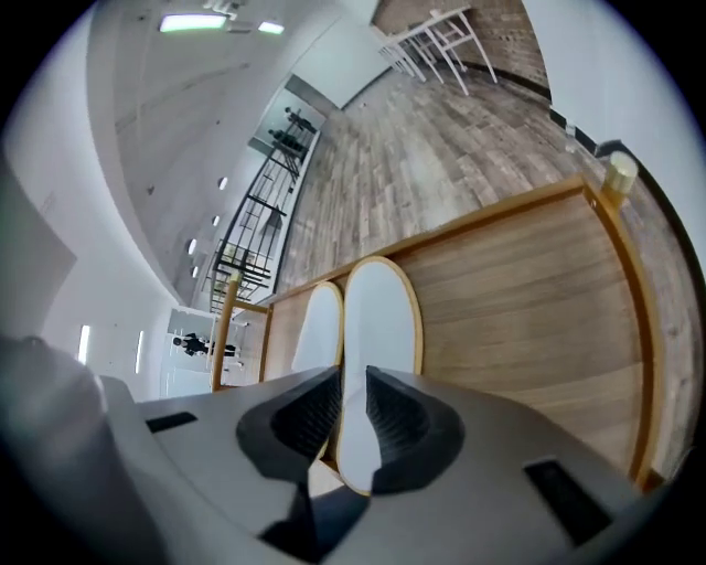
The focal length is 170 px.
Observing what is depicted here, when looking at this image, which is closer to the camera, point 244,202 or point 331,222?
point 331,222

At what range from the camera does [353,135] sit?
2.246 metres

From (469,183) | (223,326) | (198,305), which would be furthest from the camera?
(198,305)

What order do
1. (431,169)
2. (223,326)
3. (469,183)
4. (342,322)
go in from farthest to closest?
(431,169) → (469,183) → (223,326) → (342,322)

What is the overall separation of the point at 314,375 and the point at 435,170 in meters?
1.373

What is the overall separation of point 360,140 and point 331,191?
937 mm

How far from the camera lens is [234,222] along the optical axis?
7.540 feet

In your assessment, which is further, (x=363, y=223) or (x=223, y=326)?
(x=363, y=223)

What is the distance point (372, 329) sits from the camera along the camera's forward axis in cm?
16.6

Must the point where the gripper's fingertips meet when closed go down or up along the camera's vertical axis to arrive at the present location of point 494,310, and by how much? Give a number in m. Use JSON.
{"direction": "up", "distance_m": 0.034}

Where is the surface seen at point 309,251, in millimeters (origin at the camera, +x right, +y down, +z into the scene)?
(-516, -449, 2006)

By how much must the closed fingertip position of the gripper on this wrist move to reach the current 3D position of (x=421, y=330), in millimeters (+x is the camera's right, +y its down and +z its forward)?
(76, -11, 47)

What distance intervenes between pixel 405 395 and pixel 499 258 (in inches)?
5.44

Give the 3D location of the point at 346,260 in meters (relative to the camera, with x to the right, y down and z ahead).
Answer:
(-0.036, -0.222, 1.395)

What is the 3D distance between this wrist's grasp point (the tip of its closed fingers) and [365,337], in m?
0.067

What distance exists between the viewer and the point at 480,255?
13.0 cm

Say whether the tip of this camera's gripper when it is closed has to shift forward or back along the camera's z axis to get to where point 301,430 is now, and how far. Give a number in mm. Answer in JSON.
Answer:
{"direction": "back", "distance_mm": 43}

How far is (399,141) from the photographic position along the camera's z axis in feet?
4.333

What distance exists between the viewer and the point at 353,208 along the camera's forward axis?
1.558m

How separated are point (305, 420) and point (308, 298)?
0.272 metres

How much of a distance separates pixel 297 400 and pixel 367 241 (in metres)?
1.286

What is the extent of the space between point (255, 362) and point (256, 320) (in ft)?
2.702

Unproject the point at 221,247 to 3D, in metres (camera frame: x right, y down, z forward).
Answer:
(-1.909, -0.583, 2.062)

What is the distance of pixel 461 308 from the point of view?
13.3 centimetres

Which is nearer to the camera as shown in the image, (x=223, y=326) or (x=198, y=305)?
(x=223, y=326)

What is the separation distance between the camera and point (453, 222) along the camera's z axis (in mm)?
146

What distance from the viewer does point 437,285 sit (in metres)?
0.154
